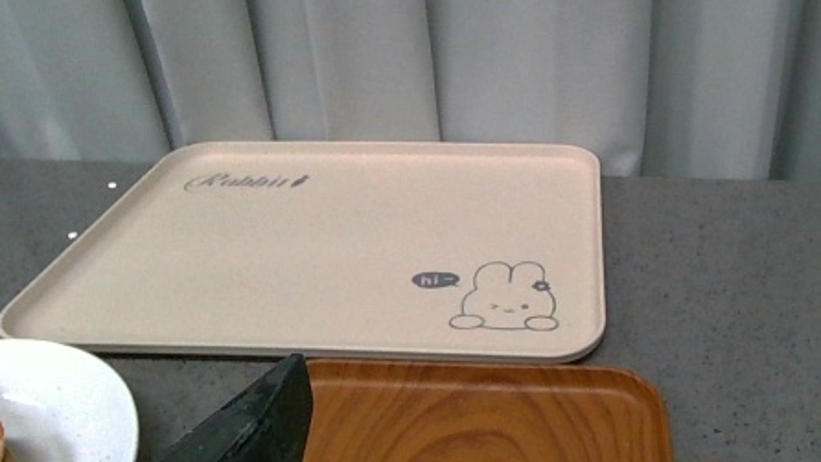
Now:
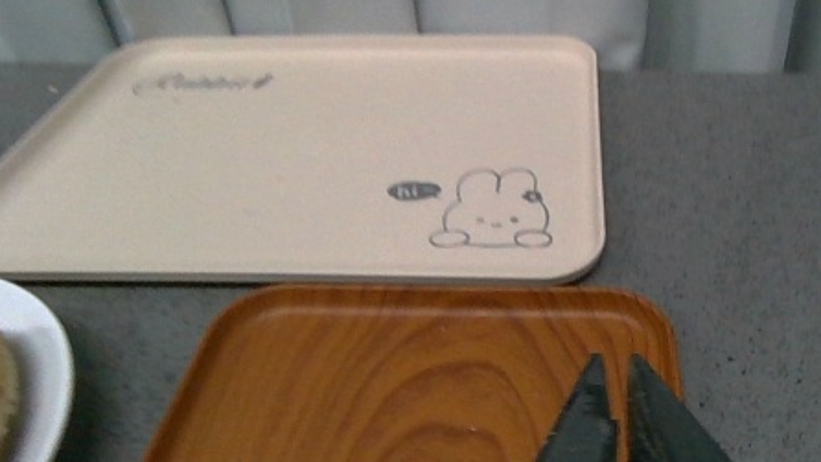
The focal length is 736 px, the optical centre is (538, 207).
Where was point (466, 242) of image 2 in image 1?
[482, 324]
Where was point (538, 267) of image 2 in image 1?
[545, 348]
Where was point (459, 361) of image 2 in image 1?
[474, 429]
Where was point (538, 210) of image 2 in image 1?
[546, 298]
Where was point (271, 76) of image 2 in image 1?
[307, 177]
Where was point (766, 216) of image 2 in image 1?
[750, 306]
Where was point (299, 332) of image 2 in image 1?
[332, 401]
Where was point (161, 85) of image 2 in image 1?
[209, 183]
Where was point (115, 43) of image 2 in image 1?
[169, 144]
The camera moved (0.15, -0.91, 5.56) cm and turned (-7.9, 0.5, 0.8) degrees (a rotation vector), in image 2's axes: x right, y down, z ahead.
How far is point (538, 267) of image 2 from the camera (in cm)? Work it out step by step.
Match in image 1: (545, 348)
Lens distortion: small
With the camera's turn undone = (545, 348) rotated by (7.9, -0.5, -0.8) degrees = (540, 245)
Parallax in y = 245 - 267 = -22 px
Pixels from centre = 245 - 207 = 38 px
Depth = (focal length * move down - pixels from centre * move ahead) / parallax = (736 * (-0.91) - 38 * 5.56) / (-22) = (-669.76 - 211.28) / (-22) = -881.04 / (-22) = 40.0 cm
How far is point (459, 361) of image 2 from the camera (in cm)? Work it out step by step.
Match in image 1: (474, 429)
Lens distortion: small
With the camera's turn undone = (474, 429) rotated by (7.9, -0.5, -0.8) degrees = (472, 323)
Parallax in y = 323 - 361 = -38 px
Pixels from centre = 323 - 207 = 116 px
Depth = (focal length * move down - pixels from centre * move ahead) / parallax = (736 * (-0.91) - 116 * 5.56) / (-38) = (-669.76 - 644.96) / (-38) = -1314.72 / (-38) = 34.6 cm
